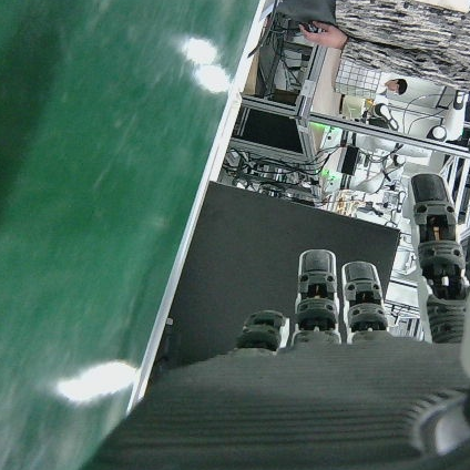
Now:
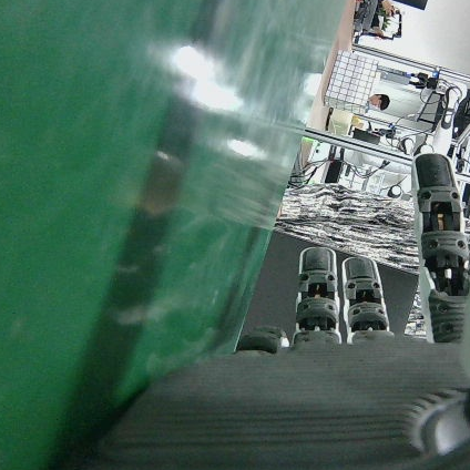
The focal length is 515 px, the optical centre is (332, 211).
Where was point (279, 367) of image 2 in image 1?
on the gripper
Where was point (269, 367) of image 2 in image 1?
on the gripper
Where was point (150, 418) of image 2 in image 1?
on the gripper
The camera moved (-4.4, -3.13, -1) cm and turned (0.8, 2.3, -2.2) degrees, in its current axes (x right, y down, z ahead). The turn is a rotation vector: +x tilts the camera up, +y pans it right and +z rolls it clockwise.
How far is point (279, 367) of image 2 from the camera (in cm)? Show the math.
In image 1: it moves with the camera, so can't triangulate
Depth by eye ~ 9.0 cm
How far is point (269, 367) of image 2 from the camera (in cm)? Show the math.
In image 1: it moves with the camera, so can't triangulate
Depth by eye ~ 9.0 cm
